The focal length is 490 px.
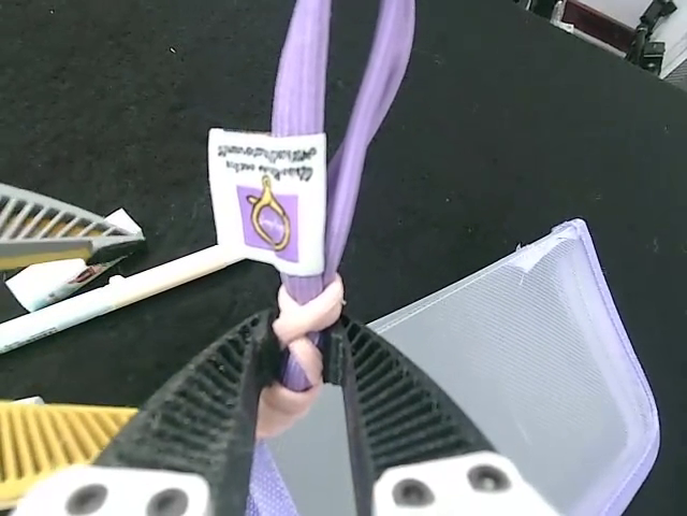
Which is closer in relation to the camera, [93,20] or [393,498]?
[393,498]

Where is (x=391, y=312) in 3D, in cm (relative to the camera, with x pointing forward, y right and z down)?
(25.6, 2.9, 3.1)

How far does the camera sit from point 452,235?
11.09 inches

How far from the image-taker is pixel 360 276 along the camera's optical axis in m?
0.26

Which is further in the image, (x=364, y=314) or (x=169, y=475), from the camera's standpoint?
(x=364, y=314)

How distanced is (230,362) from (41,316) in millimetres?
161

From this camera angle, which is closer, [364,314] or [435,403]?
[435,403]

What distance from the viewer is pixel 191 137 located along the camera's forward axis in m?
0.28

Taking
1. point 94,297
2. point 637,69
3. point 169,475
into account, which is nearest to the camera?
point 169,475

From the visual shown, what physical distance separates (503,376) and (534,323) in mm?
38

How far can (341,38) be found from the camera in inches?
12.93

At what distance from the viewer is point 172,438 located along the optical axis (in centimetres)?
8.2

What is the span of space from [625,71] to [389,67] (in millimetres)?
342

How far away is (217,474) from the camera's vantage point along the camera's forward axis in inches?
3.03

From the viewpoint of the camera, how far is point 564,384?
0.839 ft

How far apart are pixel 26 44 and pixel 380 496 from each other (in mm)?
328

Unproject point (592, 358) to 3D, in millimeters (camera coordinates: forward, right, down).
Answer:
(265, 138, 57)

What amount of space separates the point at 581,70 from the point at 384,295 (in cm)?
23.8

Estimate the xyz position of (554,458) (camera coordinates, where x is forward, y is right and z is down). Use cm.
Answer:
(23.4, 10.4, 9.9)

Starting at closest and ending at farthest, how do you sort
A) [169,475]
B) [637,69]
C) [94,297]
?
[169,475], [94,297], [637,69]

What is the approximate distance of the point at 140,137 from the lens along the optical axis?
27.5 cm

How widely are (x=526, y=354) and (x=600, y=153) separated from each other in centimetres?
15.7

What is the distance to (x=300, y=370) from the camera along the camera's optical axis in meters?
0.12
